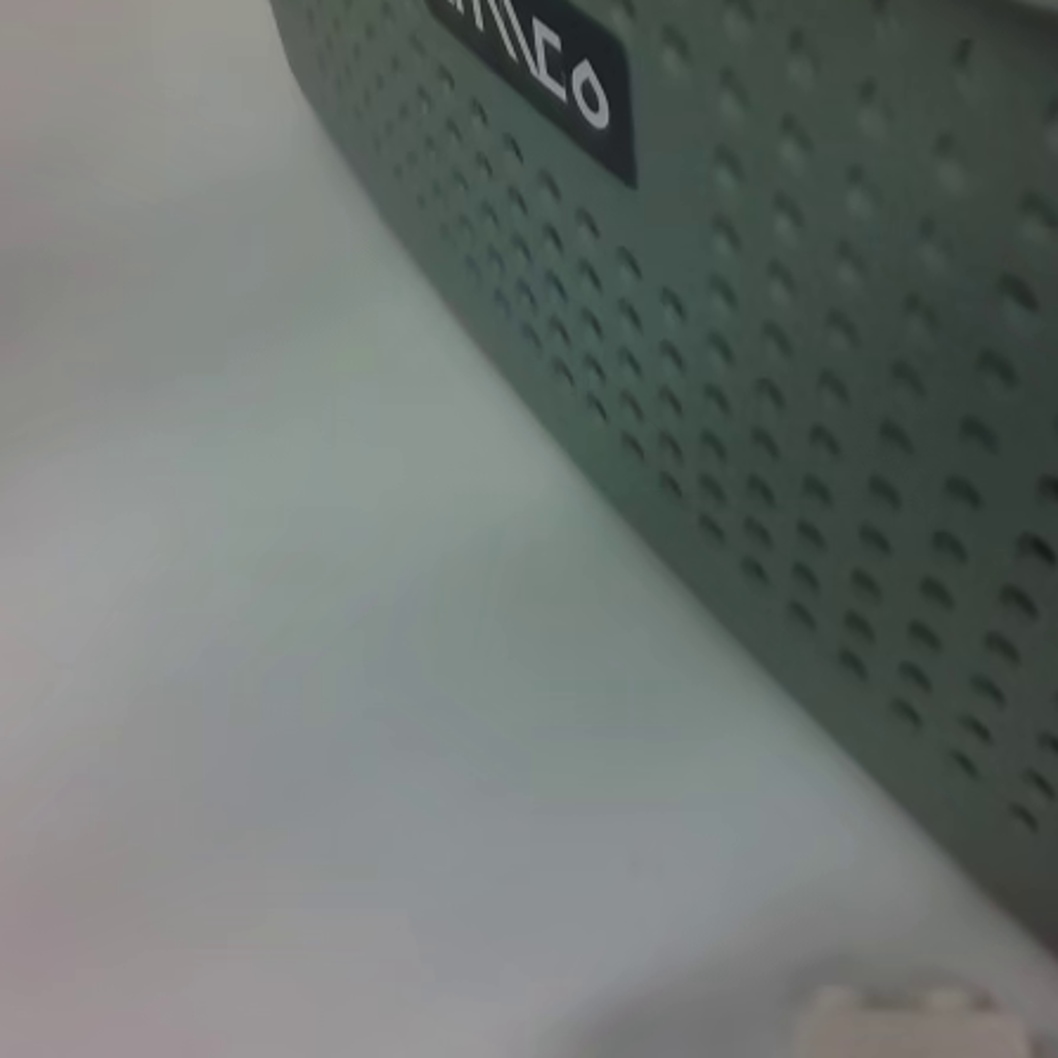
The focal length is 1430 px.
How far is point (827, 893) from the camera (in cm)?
22.4
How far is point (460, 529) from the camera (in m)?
0.268
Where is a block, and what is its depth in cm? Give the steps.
Location: (914, 1016)
Opposite edges: (794, 1022), (1021, 1022)
Apparent size = 1021 − 794 = 227 px
Physical size ≈ 3.1 cm
Distance from the camera = focal length × physical size / apparent size = 1430 × 3.1 / 227 = 19.5 cm
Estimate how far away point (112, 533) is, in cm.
27.4
